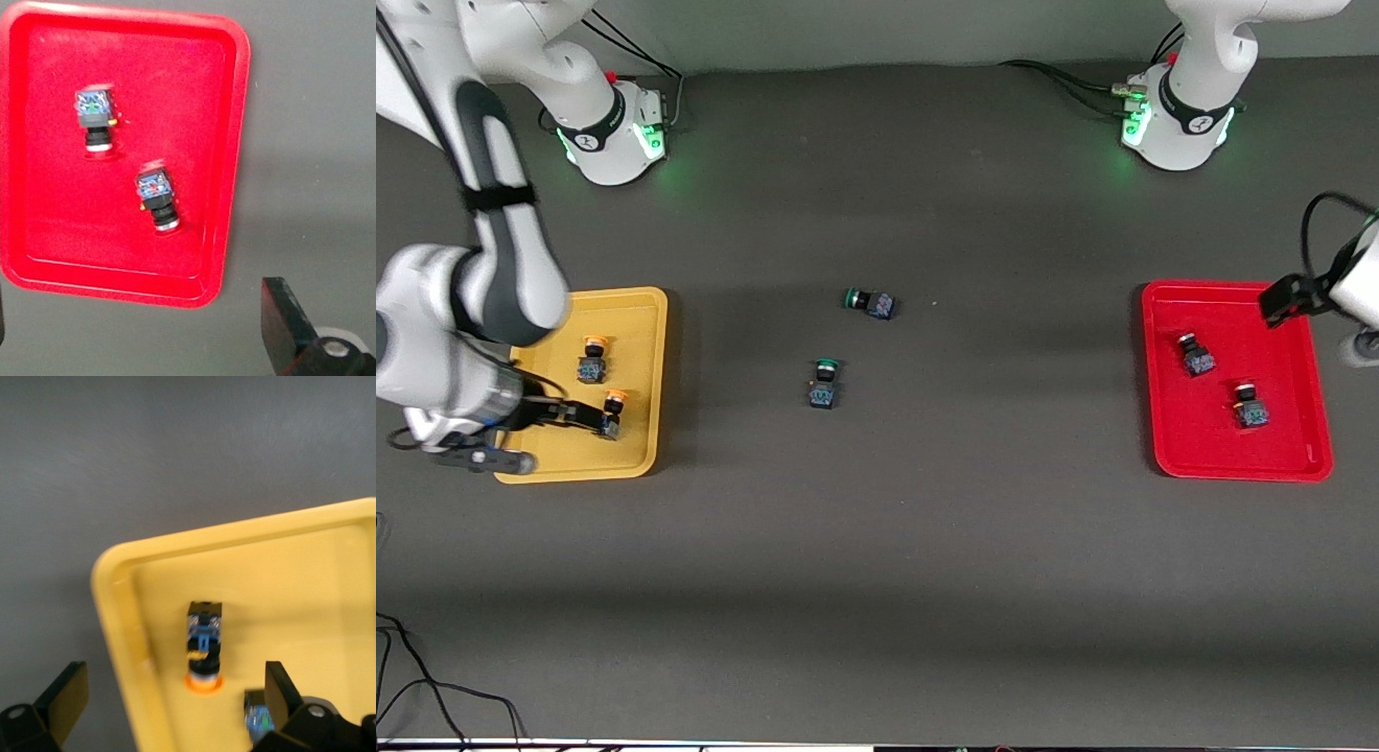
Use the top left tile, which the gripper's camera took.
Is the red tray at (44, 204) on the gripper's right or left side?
left
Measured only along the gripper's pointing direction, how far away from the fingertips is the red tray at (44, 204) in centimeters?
36.9 cm
